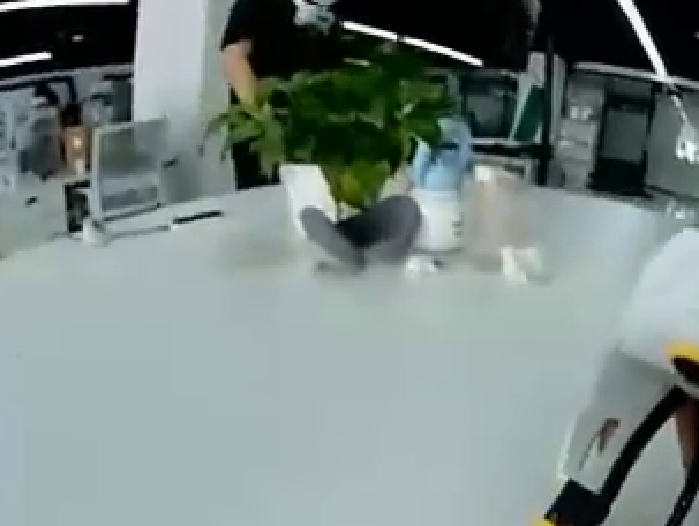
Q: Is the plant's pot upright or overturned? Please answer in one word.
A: Upright
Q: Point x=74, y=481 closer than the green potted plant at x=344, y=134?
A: Yes
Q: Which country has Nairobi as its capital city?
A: Nairobi is the capital city of Kenya.
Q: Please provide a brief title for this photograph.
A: Leafy Plant in an Office
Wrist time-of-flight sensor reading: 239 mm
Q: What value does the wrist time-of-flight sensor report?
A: The wrist time-of-flight sensor reports 239 mm.
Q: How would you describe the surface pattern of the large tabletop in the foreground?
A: The tabletop appears plain and smooth, with no obvious pattern.
